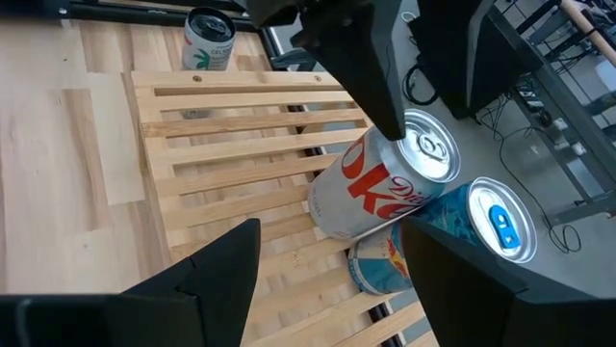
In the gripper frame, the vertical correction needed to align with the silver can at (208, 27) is 9.0 centimetres up.
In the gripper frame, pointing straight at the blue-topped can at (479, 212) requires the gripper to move down.
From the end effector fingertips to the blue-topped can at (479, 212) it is 11.0 centimetres.
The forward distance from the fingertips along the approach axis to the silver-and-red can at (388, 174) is 8.7 centimetres.
